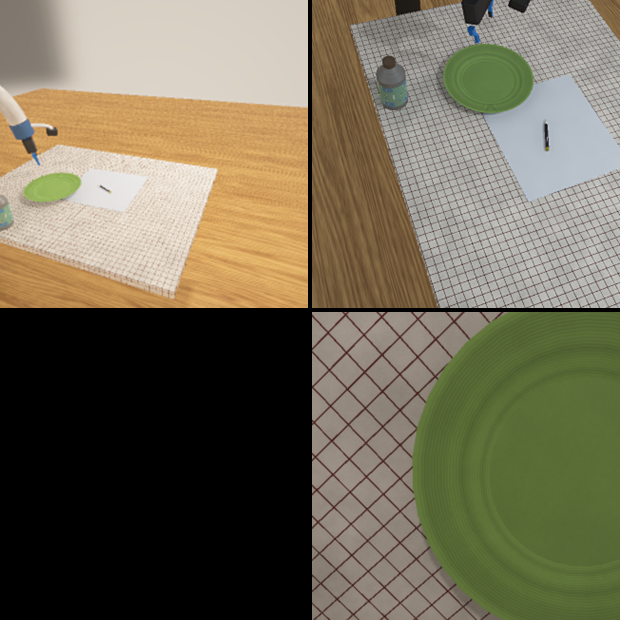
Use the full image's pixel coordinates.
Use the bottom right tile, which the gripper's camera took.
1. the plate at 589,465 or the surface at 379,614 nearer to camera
the plate at 589,465
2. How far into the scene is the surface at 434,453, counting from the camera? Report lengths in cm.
22.7 cm
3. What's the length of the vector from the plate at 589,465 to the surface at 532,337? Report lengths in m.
0.094 m
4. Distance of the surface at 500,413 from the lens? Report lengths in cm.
22.4 cm
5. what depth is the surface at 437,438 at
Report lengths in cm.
22.5 cm
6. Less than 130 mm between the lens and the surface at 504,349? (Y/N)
N
